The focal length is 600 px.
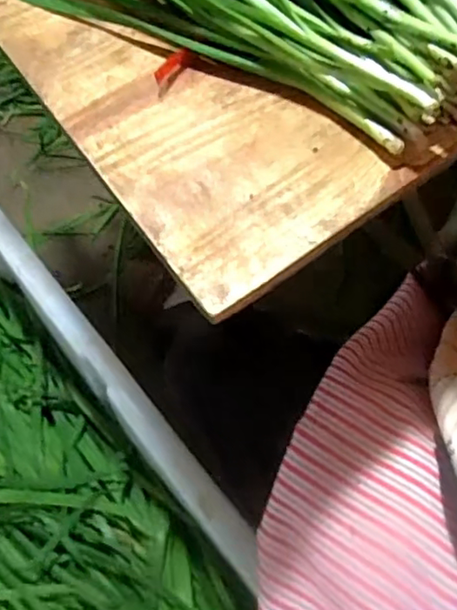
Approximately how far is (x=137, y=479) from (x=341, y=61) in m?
0.41

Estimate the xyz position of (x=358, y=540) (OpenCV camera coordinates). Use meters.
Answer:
(0.076, 0.134, 0.362)

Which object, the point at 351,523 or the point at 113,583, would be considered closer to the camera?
the point at 351,523

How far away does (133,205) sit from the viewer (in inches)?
10.62

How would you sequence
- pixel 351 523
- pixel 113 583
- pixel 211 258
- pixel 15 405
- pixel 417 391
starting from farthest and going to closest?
pixel 15 405 → pixel 113 583 → pixel 417 391 → pixel 351 523 → pixel 211 258

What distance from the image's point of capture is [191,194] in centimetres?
27.0

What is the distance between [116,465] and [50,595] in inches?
4.26

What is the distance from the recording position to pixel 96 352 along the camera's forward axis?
1.569 feet

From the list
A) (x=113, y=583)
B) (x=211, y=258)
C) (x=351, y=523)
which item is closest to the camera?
(x=211, y=258)

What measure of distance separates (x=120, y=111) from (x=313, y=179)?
106 mm

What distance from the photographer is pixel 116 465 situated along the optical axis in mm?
557

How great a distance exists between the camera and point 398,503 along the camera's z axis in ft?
1.18

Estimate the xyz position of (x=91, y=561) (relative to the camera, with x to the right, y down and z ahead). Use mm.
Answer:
(-109, 201, 508)

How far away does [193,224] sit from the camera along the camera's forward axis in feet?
0.86

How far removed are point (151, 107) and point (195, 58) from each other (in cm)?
3.7

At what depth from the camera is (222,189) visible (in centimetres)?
27.0

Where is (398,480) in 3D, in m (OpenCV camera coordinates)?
(0.101, 0.102, 0.366)

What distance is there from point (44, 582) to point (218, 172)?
0.38m

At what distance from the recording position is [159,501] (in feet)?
1.75

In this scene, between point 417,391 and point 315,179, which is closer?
point 315,179

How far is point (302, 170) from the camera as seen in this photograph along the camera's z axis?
272 millimetres

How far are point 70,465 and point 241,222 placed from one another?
1.210 ft
